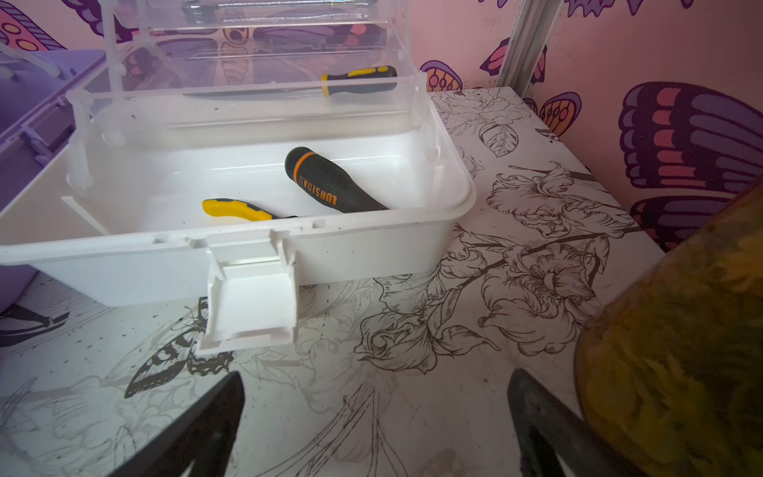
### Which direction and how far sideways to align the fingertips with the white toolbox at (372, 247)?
The left/right gap between the gripper fingers and the white toolbox at (372, 247) measures 0.3 cm to the left.

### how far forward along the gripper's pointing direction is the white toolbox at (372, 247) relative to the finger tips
Projected onto the approach axis, the distance from the fingertips to the white toolbox at (372, 247) comes to 8.1 cm.

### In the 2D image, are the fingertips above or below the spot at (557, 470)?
The fingertips appear above the spot at (557, 470) in the 2D image.

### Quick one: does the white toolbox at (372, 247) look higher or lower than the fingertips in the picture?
The white toolbox at (372, 247) is higher in the picture.

